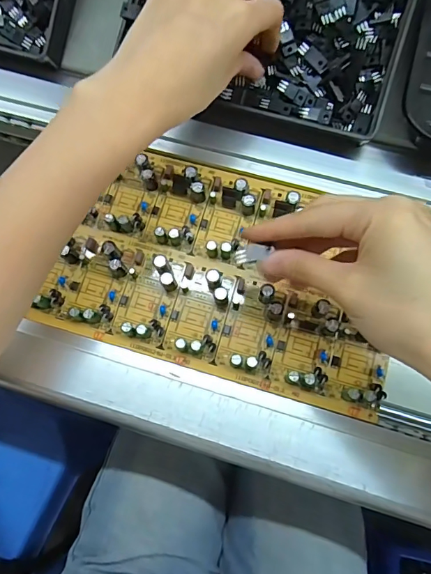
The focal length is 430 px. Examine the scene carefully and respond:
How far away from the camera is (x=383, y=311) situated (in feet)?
0.617

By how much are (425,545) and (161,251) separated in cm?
82.1

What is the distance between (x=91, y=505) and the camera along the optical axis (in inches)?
18.49

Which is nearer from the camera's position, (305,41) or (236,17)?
(236,17)

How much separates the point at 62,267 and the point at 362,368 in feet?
0.737

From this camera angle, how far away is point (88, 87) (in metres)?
0.232

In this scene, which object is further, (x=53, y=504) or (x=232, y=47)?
(x=53, y=504)

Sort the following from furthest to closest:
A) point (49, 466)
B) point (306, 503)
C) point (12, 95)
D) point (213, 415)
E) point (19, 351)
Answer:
point (49, 466), point (306, 503), point (12, 95), point (19, 351), point (213, 415)

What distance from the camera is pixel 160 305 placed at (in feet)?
1.010

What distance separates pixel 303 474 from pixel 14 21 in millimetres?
387

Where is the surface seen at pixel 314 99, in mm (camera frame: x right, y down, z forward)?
(71, -135, 309)

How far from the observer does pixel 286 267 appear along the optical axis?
224 mm

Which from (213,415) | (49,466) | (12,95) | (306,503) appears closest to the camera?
(213,415)

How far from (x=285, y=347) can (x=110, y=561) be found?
294 mm

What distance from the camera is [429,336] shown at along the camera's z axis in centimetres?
18.0

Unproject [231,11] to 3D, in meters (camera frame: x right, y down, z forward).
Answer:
(0.008, -0.148, 0.231)

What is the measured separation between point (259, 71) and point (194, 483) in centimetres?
37.9

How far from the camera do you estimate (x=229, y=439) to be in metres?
0.275

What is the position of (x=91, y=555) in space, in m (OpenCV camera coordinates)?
(-0.124, 0.267, 0.430)

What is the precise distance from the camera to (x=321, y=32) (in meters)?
0.297

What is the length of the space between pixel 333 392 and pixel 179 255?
14.4cm

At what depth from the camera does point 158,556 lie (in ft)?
1.374

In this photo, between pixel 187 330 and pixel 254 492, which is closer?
pixel 187 330
